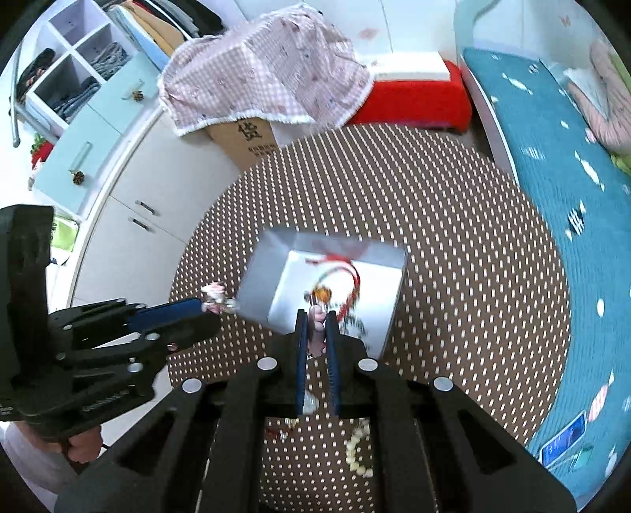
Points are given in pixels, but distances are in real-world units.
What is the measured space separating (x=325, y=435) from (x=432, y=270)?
0.674 feet

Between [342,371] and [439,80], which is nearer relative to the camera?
[342,371]

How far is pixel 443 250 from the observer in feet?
0.76

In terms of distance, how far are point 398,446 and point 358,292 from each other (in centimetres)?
20.9

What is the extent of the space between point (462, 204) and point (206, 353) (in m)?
0.38

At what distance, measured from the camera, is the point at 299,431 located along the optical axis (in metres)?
0.21

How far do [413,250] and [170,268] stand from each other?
95.6 centimetres

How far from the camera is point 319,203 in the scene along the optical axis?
31.2 centimetres

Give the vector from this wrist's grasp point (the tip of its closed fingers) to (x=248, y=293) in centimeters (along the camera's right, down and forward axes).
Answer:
(-6.6, -0.1, 10.3)

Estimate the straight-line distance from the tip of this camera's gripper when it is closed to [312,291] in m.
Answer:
0.14

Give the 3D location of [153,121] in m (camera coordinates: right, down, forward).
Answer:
(-0.641, -0.540, 0.698)

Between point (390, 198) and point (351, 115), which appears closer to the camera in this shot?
point (390, 198)

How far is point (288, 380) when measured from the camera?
0.07 meters

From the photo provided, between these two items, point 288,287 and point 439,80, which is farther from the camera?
point 439,80

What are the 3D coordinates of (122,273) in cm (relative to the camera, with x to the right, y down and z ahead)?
(-69.5, 5.8, 67.4)

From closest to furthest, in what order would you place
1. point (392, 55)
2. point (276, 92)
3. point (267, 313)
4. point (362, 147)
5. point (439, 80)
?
point (267, 313) → point (362, 147) → point (276, 92) → point (439, 80) → point (392, 55)

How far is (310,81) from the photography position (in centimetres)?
88.8

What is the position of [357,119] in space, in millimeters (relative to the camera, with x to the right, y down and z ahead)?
(225, -722, 1115)

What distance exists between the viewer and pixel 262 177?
37.0 centimetres

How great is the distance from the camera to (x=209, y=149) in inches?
39.37

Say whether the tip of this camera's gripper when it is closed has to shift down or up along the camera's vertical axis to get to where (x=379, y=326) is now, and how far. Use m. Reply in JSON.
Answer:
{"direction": "down", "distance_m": 0.032}

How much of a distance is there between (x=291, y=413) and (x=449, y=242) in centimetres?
23.9

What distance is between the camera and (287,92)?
651 mm

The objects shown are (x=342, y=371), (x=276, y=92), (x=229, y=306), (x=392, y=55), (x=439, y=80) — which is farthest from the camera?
(x=392, y=55)

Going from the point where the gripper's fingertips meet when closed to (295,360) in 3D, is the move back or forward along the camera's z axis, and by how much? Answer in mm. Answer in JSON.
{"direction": "back", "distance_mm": 50}

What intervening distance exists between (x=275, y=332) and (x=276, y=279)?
2.42 inches

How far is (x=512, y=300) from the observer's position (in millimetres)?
185
